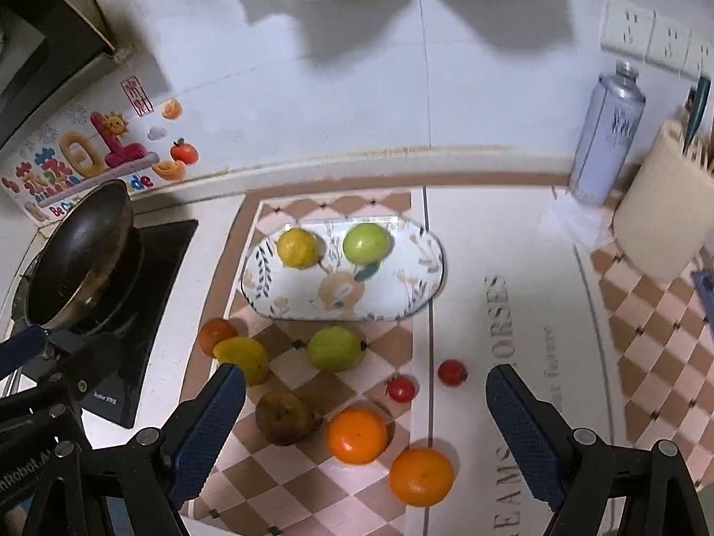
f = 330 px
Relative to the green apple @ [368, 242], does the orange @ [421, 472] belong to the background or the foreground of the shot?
the foreground

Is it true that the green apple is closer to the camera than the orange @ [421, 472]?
no

